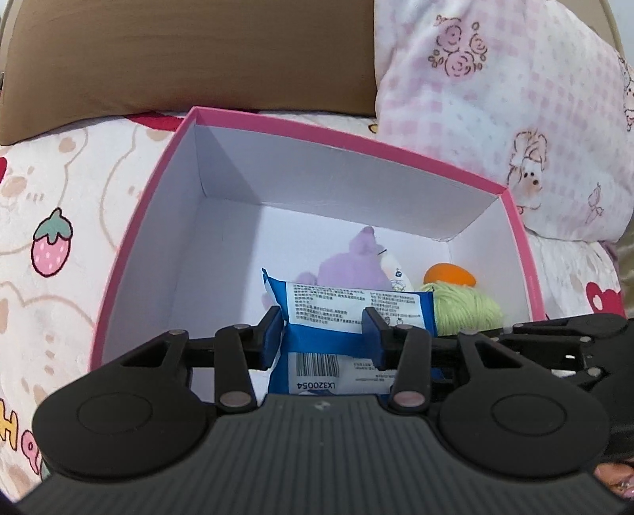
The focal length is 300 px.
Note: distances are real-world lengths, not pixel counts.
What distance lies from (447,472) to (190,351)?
3.20 inches

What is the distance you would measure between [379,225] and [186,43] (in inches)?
11.92

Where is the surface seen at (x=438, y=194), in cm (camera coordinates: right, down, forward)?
(10.9, -4.6, 25.4)

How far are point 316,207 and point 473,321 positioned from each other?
6.97 inches

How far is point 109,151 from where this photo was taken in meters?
0.278

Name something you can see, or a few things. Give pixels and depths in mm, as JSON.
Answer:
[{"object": "blue packet", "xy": [349, 307], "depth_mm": 156}, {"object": "pink checked pillow", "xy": [495, 99], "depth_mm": 272}, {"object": "purple plush", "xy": [353, 265], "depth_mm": 228}, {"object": "pink box", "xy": [344, 136], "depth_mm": 212}, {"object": "brown headboard", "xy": [178, 52], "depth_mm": 257}]

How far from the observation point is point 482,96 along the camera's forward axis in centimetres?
27.2

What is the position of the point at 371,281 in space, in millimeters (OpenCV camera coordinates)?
(39, 28, 224)

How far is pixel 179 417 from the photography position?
0.165 ft

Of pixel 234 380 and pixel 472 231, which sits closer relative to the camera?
pixel 234 380

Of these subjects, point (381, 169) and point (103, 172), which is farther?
point (103, 172)

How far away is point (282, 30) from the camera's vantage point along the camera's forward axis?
264mm

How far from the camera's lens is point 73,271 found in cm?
20.6

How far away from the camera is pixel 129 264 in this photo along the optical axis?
136mm

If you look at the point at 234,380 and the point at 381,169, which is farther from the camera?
the point at 381,169

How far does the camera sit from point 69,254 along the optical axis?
213 millimetres

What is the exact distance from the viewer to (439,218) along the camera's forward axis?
0.937ft

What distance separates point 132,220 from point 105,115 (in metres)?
0.282
